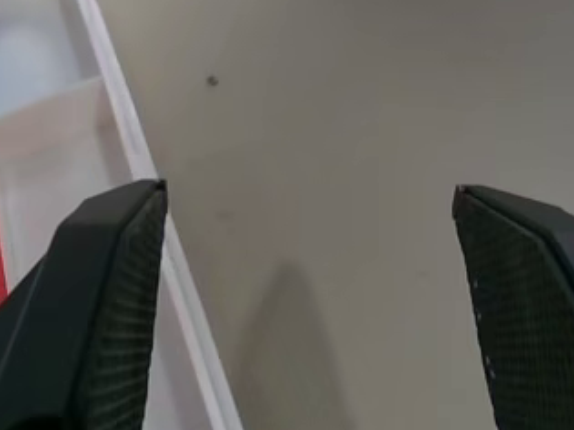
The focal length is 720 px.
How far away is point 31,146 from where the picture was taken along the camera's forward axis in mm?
186

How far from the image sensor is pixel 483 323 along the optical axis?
0.098 m

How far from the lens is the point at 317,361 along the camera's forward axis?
14.8 centimetres

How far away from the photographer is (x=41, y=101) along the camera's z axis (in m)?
0.180

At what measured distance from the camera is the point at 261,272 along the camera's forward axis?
16.1 cm

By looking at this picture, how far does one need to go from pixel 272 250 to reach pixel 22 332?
0.100 m

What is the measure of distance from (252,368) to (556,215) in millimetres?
82

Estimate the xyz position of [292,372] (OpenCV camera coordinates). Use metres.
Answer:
(0.001, 0.032, 0.148)

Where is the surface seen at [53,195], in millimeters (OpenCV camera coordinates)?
(-59, -5, 179)

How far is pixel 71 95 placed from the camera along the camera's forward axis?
0.595 ft

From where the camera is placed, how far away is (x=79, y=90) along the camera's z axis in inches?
7.13

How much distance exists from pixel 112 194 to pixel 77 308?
0.101 ft

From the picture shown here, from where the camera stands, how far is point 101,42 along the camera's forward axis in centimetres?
19.0

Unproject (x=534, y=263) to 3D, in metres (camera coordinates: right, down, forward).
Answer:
(0.026, 0.005, 0.077)

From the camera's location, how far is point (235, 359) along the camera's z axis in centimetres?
15.1

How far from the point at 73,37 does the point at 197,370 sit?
111 mm
